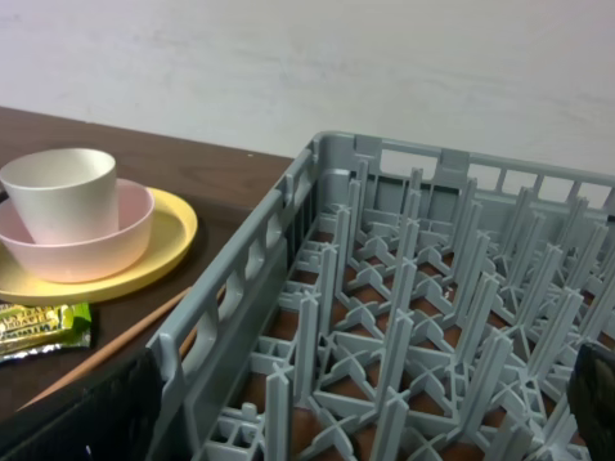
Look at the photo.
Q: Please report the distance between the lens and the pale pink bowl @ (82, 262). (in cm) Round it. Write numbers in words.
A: Thirty-two centimetres
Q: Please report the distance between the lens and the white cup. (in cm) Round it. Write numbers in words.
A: Thirty-one centimetres
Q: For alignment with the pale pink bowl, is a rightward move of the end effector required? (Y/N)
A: N
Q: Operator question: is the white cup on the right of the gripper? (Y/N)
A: N
